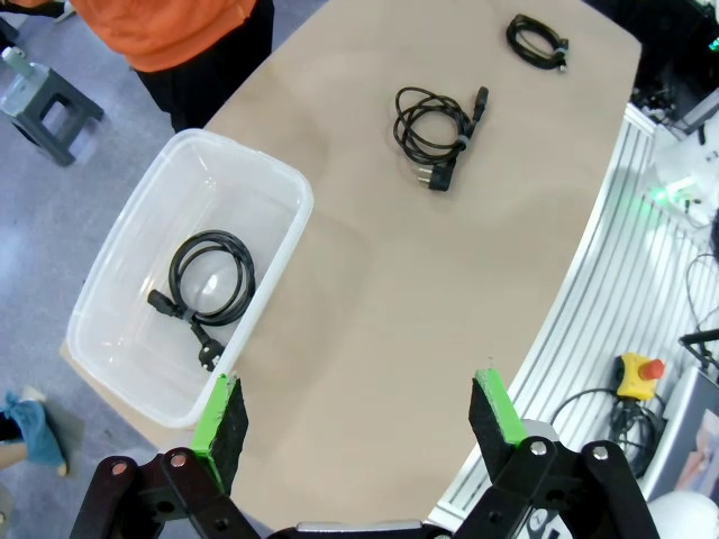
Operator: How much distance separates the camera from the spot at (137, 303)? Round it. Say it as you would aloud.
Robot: fifty-one centimetres
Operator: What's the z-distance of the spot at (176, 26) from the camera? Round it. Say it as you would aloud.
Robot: fifty-four centimetres
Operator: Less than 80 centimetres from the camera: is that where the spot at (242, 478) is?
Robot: yes
